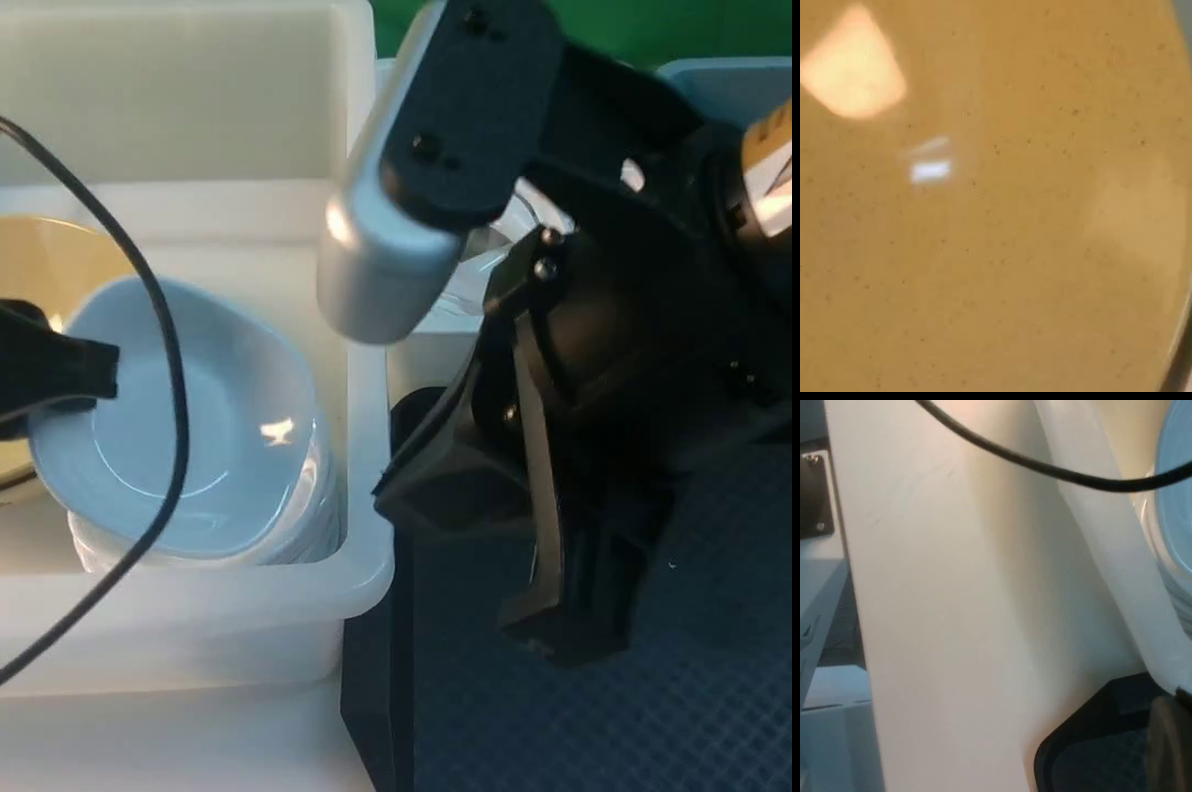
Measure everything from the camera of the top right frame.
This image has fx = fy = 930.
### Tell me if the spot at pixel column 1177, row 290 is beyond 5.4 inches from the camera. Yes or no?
yes

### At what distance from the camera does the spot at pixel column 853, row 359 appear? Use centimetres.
24.0 centimetres

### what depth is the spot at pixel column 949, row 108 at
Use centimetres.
25.6 centimetres

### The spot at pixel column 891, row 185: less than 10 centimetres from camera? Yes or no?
no

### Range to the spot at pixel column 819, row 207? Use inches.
10.3 inches

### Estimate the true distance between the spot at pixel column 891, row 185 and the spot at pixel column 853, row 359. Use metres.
0.048 metres

